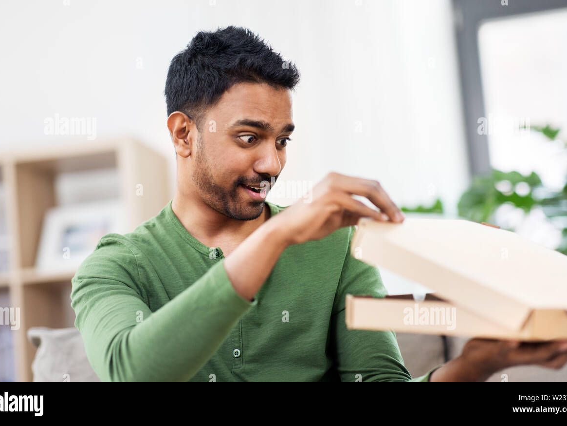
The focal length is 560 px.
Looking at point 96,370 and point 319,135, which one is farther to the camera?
point 319,135

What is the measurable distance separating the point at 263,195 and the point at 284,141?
0.11 m

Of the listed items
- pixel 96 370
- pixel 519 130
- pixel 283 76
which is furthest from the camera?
pixel 519 130

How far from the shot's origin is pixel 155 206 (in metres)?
2.33

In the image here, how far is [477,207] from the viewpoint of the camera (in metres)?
2.09

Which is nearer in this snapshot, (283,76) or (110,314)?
(110,314)

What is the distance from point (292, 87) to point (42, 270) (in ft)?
5.13

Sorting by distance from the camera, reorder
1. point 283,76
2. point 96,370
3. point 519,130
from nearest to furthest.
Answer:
1. point 96,370
2. point 283,76
3. point 519,130

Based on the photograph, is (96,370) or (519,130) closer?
(96,370)

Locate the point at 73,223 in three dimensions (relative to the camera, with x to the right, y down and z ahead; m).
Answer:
(-0.88, 0.04, 2.37)

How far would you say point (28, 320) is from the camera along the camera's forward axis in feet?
7.30

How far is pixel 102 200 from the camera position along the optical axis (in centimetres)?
248

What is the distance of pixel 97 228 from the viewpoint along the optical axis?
236cm

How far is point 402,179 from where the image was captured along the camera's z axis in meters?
2.48

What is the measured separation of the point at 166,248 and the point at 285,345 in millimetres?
287

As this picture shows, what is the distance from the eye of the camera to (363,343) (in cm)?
100

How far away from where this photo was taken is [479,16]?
272 cm

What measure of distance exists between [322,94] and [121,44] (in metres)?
0.95

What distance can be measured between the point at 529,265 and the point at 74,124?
230 centimetres

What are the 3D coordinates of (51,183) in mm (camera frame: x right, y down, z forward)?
(-1022, -127, 2489)

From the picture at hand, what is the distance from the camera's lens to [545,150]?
8.20ft

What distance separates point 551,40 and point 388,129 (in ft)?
3.03

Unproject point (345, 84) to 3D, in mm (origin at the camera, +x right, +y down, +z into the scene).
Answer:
(277, -570, 2507)
